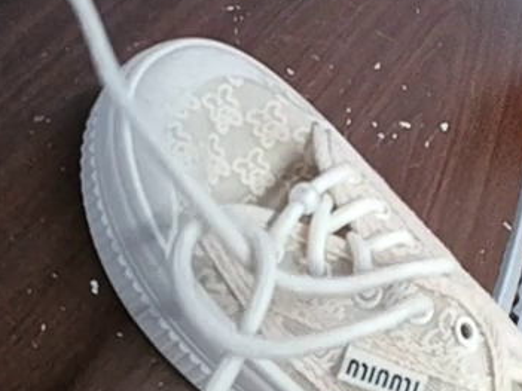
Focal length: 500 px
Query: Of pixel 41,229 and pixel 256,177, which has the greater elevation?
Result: pixel 256,177
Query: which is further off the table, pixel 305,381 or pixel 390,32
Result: pixel 305,381
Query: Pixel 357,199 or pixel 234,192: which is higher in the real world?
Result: pixel 357,199
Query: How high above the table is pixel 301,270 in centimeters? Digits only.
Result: 5.1
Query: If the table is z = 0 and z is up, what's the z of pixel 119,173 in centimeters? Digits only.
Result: 4.1
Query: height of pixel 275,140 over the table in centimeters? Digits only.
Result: 4.0
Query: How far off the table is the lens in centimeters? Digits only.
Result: 17.6
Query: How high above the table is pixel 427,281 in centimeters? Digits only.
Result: 7.0
